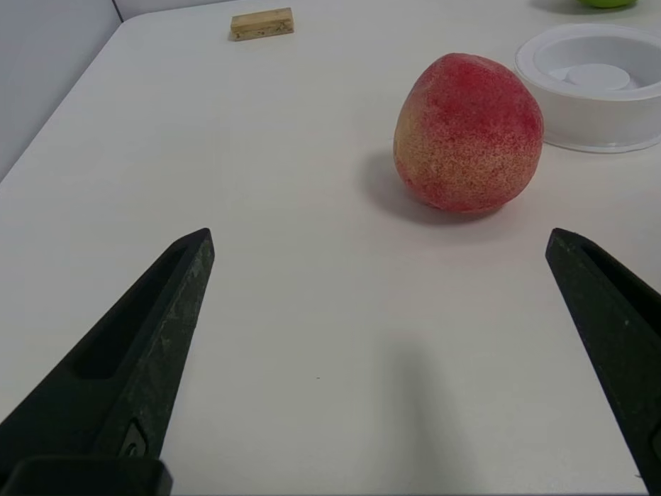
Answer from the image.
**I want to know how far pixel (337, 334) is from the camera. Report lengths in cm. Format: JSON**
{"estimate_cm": 21.6}

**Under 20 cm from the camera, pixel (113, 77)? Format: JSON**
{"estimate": false}

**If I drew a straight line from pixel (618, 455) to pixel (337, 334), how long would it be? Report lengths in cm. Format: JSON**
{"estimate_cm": 12.1}

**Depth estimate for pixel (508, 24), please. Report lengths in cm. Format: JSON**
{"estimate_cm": 43.4}

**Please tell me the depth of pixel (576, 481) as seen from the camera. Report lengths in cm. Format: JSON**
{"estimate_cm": 15.8}

